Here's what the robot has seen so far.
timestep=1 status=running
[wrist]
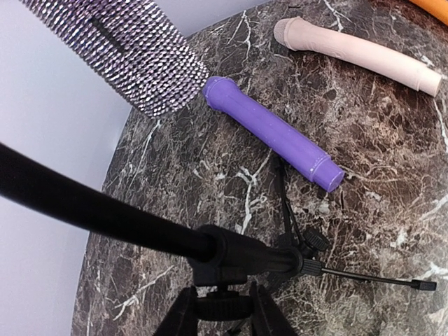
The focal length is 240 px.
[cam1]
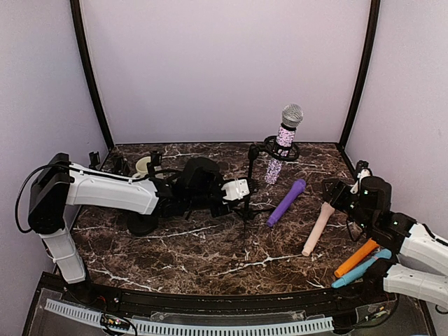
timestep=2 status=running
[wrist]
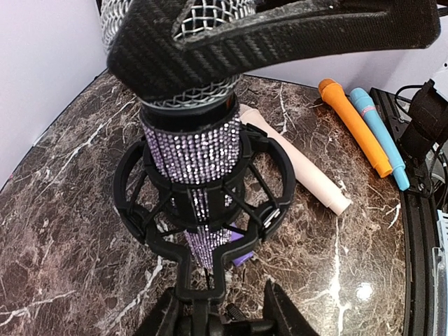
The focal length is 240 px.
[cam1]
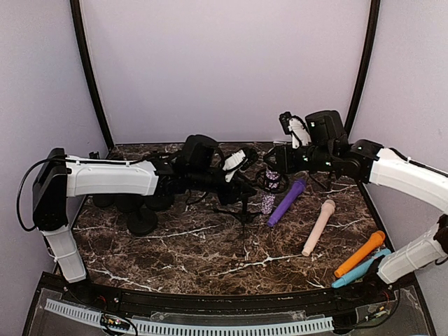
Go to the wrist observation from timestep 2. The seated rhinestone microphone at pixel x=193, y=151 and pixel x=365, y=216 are 31.5 cm apart.
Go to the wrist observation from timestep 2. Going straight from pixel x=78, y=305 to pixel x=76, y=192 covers 17.9 cm.
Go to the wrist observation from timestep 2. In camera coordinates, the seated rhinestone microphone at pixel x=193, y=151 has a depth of 8.8 cm.
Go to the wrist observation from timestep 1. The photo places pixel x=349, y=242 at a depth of 18.5 cm.
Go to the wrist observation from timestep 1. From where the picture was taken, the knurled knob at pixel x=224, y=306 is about 7.6 cm away.
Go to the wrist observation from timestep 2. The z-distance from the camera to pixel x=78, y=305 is 23.3 cm.
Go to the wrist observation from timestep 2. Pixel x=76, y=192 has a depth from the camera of 33.8 cm.
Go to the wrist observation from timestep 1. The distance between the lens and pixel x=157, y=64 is 8.5 cm.
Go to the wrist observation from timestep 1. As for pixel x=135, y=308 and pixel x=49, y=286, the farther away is pixel x=49, y=286.
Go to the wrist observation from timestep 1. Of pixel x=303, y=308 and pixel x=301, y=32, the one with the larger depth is pixel x=301, y=32.
